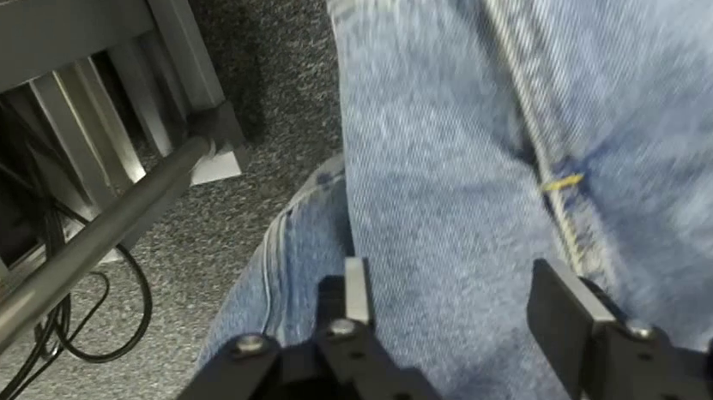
Find the distance between the surface at (43, 135) and the camera. 745 millimetres.
Who's farther from the camera here, the surface at (250, 238) or the surface at (44, 45)? The surface at (250, 238).
which is deeper the surface at (293, 128) or the surface at (79, 103) The surface at (293, 128).
Okay, the surface at (319, 68) versus the surface at (72, 388): which one's closer to the camera? The surface at (319, 68).
How far apart are the surface at (72, 388) and the surface at (250, 238) in real space, point to point? 712 millimetres.
